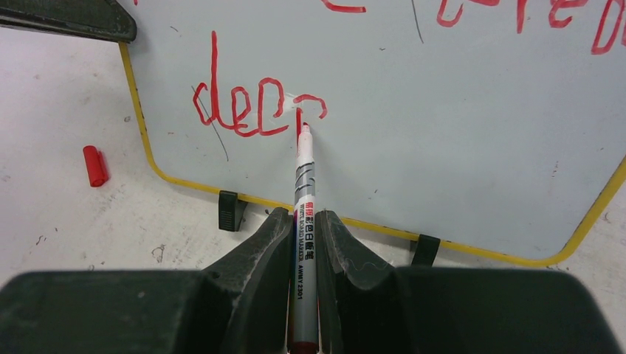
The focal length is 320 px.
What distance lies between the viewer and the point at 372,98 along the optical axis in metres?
0.179

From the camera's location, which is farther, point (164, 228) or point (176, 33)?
point (164, 228)

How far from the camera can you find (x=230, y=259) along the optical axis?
0.085 m

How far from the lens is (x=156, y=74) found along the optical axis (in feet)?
0.690

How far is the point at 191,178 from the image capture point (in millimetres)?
250

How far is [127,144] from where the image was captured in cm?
30.3

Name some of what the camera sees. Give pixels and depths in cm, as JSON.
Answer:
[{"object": "red whiteboard marker", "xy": [303, 177], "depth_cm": 15.7}]

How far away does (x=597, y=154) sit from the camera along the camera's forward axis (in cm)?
15.9

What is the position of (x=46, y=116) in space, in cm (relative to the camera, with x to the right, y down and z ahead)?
(-27.4, -6.3, 32.8)

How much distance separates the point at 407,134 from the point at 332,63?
5.8cm

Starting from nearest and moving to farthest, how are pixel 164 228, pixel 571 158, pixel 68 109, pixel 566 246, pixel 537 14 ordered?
pixel 537 14 < pixel 571 158 < pixel 566 246 < pixel 164 228 < pixel 68 109

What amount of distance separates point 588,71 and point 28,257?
0.410m

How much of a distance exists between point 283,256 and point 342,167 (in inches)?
4.65

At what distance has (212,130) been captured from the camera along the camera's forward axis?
222 mm

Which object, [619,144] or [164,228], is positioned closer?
[619,144]

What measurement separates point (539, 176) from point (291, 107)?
0.144m

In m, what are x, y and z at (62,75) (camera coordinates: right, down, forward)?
(-0.272, -0.111, 0.346)

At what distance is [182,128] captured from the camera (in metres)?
0.228
